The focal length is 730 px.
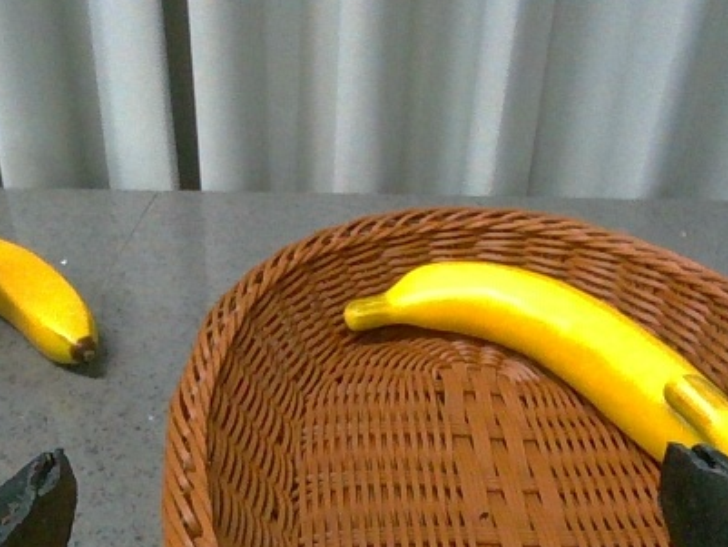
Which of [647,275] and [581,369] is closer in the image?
[581,369]

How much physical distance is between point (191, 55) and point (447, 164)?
240 millimetres

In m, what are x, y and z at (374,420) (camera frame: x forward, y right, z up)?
(0.340, 0.005, -0.069)

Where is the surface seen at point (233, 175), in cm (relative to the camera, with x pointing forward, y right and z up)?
(62.6, -11.4, 8.5)

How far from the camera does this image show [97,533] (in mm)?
279

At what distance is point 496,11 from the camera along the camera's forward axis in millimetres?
583

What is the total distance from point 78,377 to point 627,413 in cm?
27.1

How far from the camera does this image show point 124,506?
0.964 ft

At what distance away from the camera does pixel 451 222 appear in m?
0.41

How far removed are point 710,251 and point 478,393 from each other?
0.29 metres

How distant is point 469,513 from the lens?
0.957 ft

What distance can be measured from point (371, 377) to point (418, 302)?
0.05 metres

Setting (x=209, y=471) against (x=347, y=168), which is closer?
(x=209, y=471)

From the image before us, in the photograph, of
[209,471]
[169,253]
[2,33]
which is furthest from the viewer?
[2,33]

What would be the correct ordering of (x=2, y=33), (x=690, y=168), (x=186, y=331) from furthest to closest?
1. (x=690, y=168)
2. (x=2, y=33)
3. (x=186, y=331)

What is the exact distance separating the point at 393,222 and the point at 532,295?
85 mm

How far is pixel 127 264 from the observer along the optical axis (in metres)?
0.49

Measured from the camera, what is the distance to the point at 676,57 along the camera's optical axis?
594 millimetres

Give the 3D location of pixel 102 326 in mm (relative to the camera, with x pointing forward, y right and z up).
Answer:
(419, -157, -32)

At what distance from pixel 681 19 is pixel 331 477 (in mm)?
467

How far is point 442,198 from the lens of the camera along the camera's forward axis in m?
0.65

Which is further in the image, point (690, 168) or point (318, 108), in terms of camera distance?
point (690, 168)

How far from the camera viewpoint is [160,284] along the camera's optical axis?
46.7 cm
